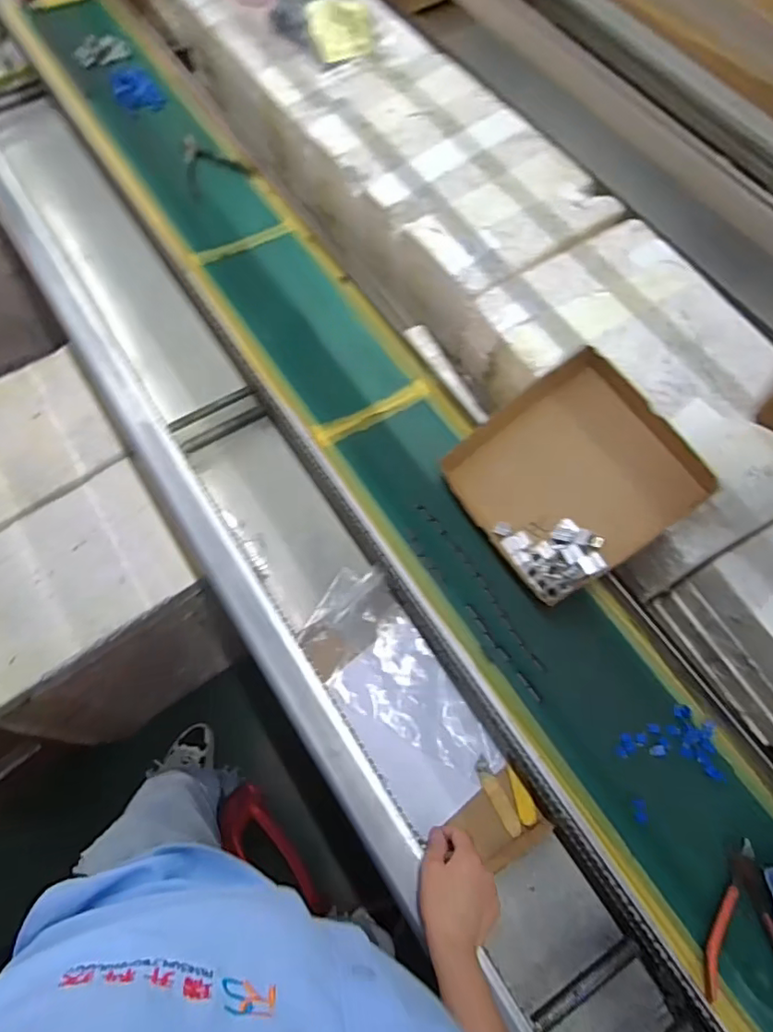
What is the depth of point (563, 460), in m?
0.658
